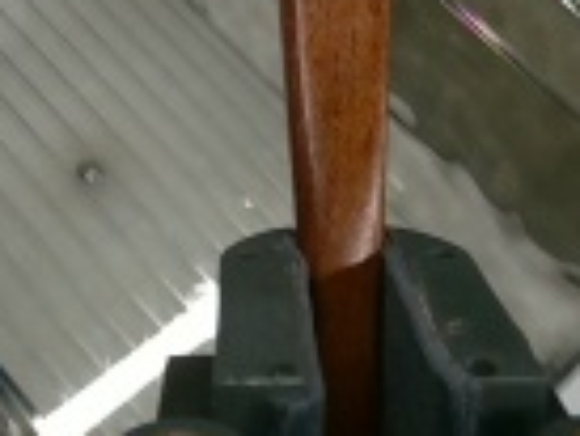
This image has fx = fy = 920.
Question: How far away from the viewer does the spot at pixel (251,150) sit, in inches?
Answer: 11.6 in from the camera.

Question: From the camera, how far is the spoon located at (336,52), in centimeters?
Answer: Estimated at 8.9 cm.

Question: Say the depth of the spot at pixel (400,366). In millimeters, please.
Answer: About 89 mm from the camera.

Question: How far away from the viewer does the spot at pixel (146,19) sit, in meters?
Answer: I'd say 0.313 m.

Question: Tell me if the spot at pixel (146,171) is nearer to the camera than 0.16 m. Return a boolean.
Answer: false

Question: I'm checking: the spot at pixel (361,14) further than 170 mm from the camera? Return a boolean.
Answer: false

